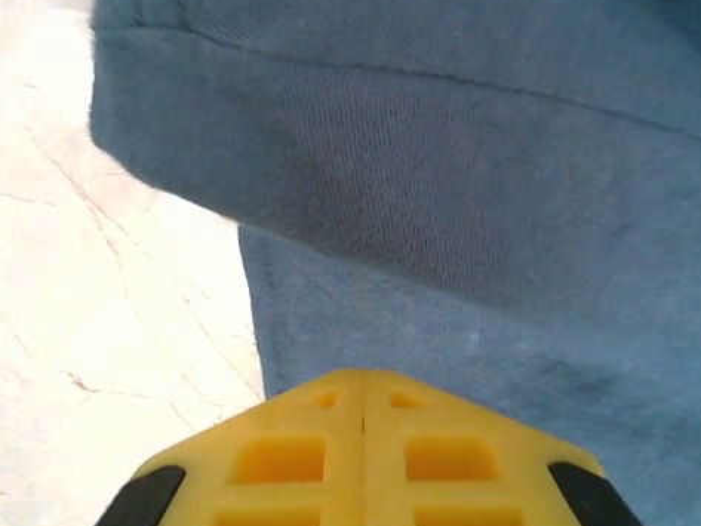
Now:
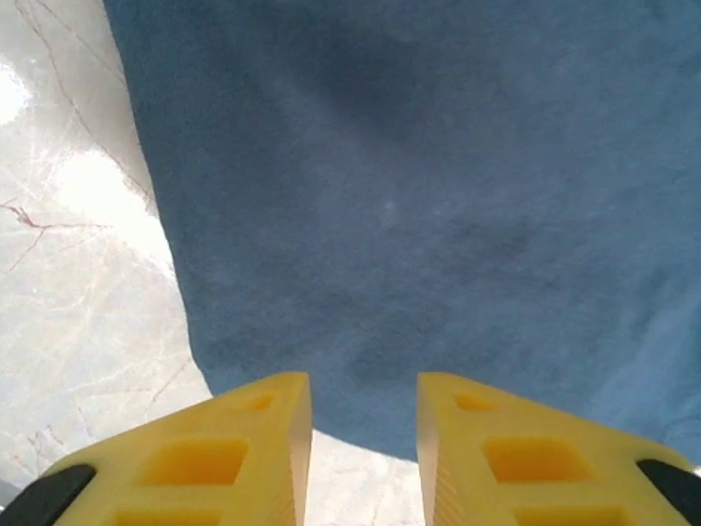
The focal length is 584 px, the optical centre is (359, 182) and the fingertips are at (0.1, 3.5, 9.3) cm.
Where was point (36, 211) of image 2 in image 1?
[88, 378]
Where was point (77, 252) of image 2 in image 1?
[118, 413]
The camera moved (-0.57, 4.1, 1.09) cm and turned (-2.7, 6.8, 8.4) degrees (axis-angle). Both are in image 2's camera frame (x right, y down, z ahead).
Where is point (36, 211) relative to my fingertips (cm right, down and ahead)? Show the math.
Same point in image 1: (88, 378)
Lens distortion: small
Corrected for the turn = (88, 378) rotated by (2.7, -6.8, -8.4) degrees = (36, 403)
Disparity in y = 403 - 211 = 192 px
Pixels from centre = 403 - 182 = 221 px
Depth = (focal length * move down - pixels from centre * move ahead) / disparity = (584 * 4.1 - 221 * 1.09) / 192 = (2394.4 - 240.89) / 192 = 2153.51 / 192 = 11.2 cm
Right of the camera = (x - centre x) * depth / focal length = (36 - 359) * 11.2 / 584 = -6.2 cm
Down from the camera = (y - centre y) * depth / focal length = (211 - 182) * 11.2 / 584 = 0.6 cm
Offset = (right, down, depth) - fingertips = (-6.2, 0.6, 11.2) - (0.1, 3.5, 9.3) = (-6.3, -2.9, 1.9) cm
Would the fingertips close on that exact spot? no
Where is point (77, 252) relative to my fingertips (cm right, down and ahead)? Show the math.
Same point in image 1: (118, 413)
Lens distortion: small
Corrected for the turn = (118, 413) rotated by (2.7, -6.8, -8.4) degrees = (75, 432)
Disparity in y = 432 - 252 = 180 px
Pixels from centre = 432 - 182 = 250 px
Depth = (focal length * move down - pixels from centre * move ahead) / disparity = (584 * 4.1 - 250 * 1.09) / 180 = (2394.4 - 272.5) / 180 = 2121.9 / 180 = 11.8 cm
Right of the camera = (x - centre x) * depth / focal length = (77 - 359) * 11.8 / 584 = -5.7 cm
Down from the camera = (y - centre y) * depth / focal length = (252 - 182) * 11.8 / 584 = 1.4 cm
Offset = (right, down, depth) - fingertips = (-5.7, 1.4, 11.8) - (0.1, 3.5, 9.3) = (-5.8, -2.1, 2.5) cm
Would the fingertips close on that exact spot? no
